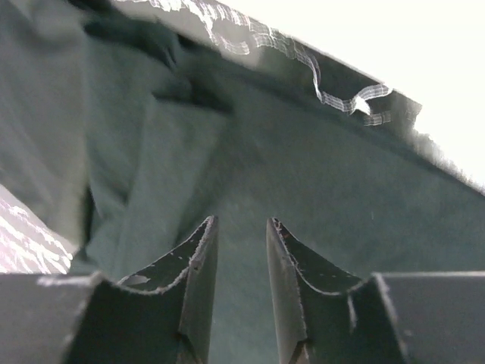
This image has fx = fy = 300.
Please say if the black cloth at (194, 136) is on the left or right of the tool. left
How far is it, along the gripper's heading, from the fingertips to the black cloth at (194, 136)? 8.3 centimetres
